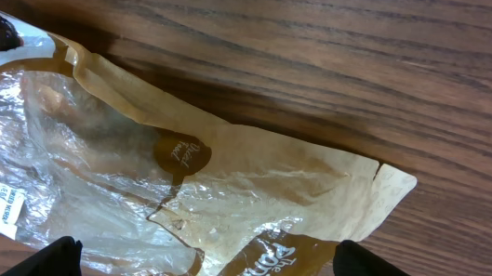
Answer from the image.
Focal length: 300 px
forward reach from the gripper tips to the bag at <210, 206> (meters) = 0.029
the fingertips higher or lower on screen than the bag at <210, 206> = lower
